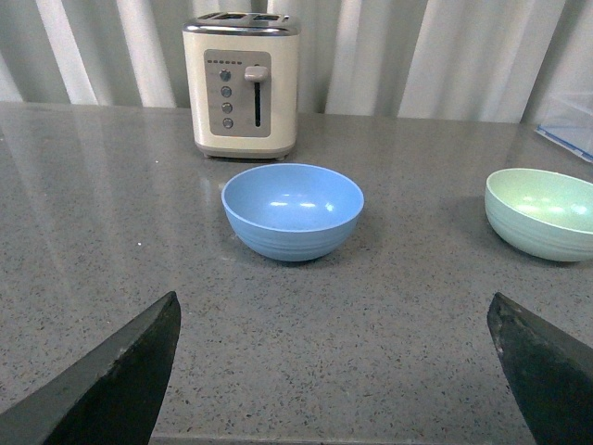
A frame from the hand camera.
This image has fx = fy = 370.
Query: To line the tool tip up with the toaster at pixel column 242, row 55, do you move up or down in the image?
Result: Up
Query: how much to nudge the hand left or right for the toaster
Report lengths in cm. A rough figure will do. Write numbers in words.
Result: Eight centimetres to the left
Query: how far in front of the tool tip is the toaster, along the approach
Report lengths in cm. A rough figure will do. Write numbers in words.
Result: Forty-three centimetres
